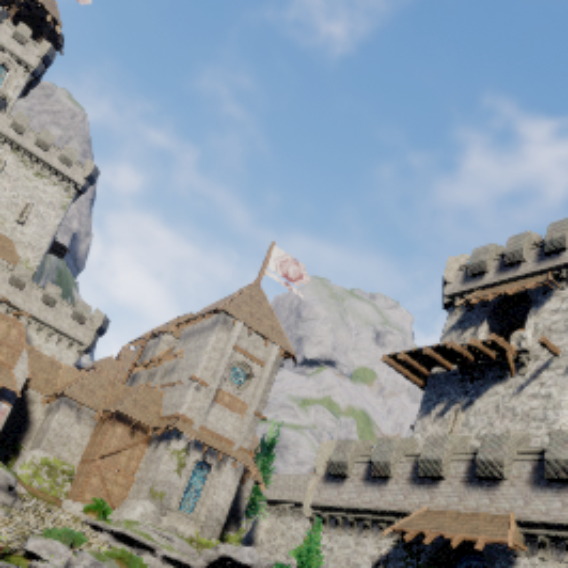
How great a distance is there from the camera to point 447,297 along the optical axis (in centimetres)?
4338

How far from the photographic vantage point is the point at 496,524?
2373cm

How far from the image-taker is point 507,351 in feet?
117

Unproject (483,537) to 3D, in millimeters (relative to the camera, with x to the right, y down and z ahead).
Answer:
(7175, 9175, 23307)

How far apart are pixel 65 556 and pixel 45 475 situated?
1463 centimetres

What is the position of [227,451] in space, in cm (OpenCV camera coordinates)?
(-387, 1176, 4529)

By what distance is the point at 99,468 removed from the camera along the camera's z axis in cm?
4321

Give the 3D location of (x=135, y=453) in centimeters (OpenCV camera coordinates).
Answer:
(-1013, 1184, 4493)

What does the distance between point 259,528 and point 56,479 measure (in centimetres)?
2087

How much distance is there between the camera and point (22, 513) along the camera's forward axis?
36.5 meters

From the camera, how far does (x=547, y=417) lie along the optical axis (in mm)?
32597

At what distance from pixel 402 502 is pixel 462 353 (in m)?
11.8

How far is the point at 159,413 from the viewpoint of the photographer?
4706cm

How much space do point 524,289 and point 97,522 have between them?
2812 cm

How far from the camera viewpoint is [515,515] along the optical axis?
23727mm

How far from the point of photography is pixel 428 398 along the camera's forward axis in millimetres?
39946

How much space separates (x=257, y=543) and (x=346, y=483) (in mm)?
28429
